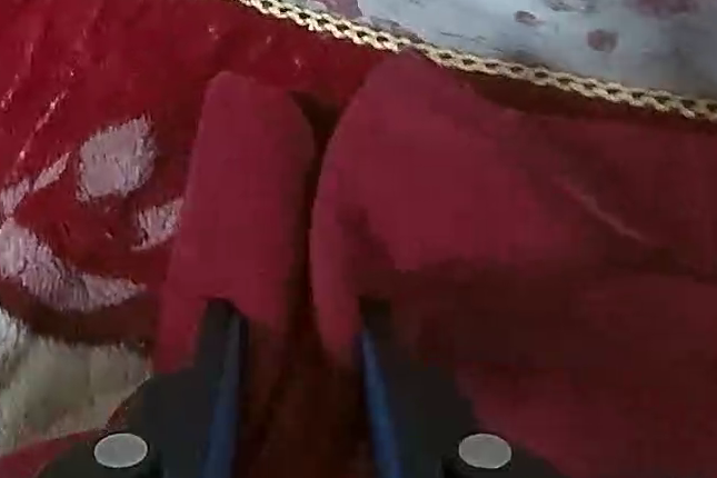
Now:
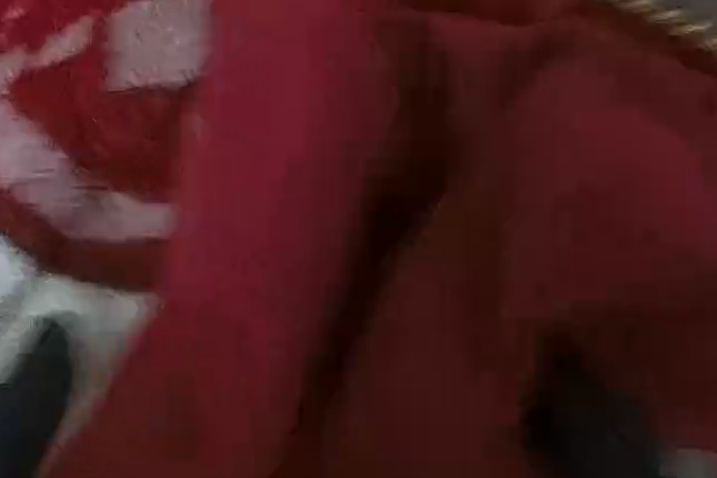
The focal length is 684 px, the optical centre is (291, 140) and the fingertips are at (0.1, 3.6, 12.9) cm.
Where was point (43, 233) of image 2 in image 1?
[35, 307]
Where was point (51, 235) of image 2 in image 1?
[41, 308]
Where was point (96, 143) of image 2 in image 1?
[71, 240]
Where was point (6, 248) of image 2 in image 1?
[8, 319]
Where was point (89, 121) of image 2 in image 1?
[66, 225]
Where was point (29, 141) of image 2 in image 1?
[25, 242]
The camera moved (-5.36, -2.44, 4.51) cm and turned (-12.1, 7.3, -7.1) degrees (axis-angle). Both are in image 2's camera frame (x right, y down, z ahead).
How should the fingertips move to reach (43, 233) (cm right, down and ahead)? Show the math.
Match in image 1: (35, 307)
Lens distortion: too large to triangulate
Depth by eye: about 15.8 cm
Right of the camera: about -6.0 cm
Down from the camera: about 2.3 cm
From the fingertips = (right, down, depth) - fingertips = (-6.0, 2.3, 15.8) - (0.1, 3.6, 12.9) = (-6.1, -1.3, 2.9) cm
If I closed now, would that point be between the fingertips? no
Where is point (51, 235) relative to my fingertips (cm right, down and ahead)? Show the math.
Match in image 1: (41, 308)
Lens distortion: too large to triangulate
Depth by eye: about 15.8 cm
Right of the camera: about -5.8 cm
Down from the camera: about 2.3 cm
From the fingertips = (right, down, depth) - fingertips = (-5.8, 2.3, 15.8) - (0.1, 3.6, 12.9) = (-5.9, -1.3, 2.9) cm
If I closed now, would that point be between the fingertips? no
